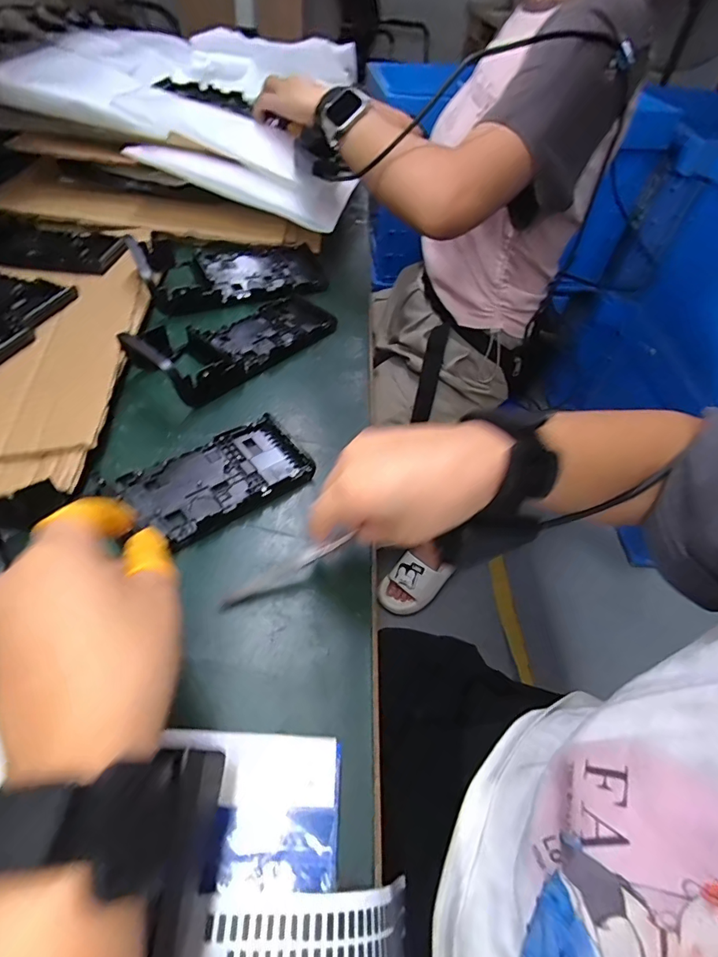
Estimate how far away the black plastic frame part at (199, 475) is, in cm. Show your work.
Edge pixels: (87, 493), (275, 421)
Real span ≈ 15.6 cm
Apparent span = sqrt((275 - 87)^2 + (493 - 421)^2) = 201 px
Focal length ≈ 460 px
Distance = focal length * real span / apparent span = 460 * 15.6 / 201 = 35.7 cm
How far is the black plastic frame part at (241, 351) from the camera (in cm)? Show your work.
Edge pixels: (134, 362), (336, 318)
Real span ≈ 20.3 cm
Apparent span = sqrt((336 - 134)^2 + (362 - 318)^2) = 207 px
Distance = focal length * real span / apparent span = 460 * 20.3 / 207 = 45.1 cm
